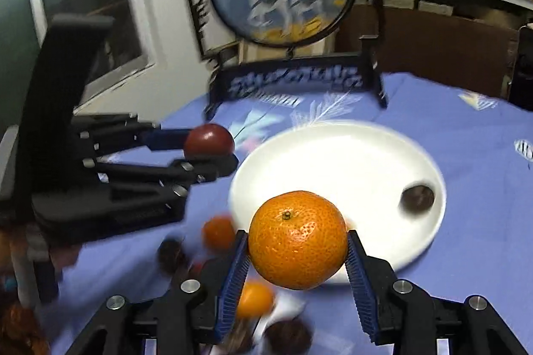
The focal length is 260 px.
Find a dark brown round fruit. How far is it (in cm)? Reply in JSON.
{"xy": [210, 139], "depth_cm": 18.4}
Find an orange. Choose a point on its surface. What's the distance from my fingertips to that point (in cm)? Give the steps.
Where the fingertips would meet: pixel (300, 242), depth ≈ 12.9 cm
Orange: pixel (297, 231), depth ≈ 10.2 cm
Ahead = object depth - fingertip depth = 10.2 - 12.9 = -2.7 cm
Right of the fingertips ≈ -0.1 cm
Down from the fingertips ≈ -1.2 cm
Straight-line distance = sqrt(ahead^2 + right^2 + down^2) = sqrt((-2.7)^2 + (-0.1)^2 + (-1.2)^2) = 3.0 cm
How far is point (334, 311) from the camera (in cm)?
21.5
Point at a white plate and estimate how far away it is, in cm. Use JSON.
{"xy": [361, 166], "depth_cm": 35.8}
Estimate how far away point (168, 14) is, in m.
1.10
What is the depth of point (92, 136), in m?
0.13
